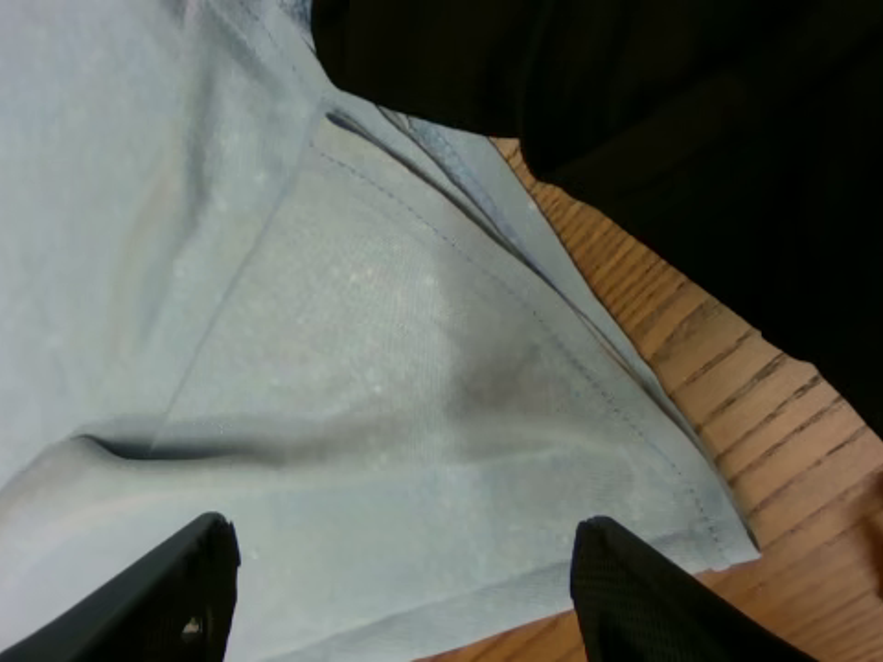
Relative to where the gripper currently aims, the black cloth near 769,129 lies 7.8cm to the right and 5.7cm up.
By my estimate, the black cloth near 769,129 is 12.6cm from the camera.
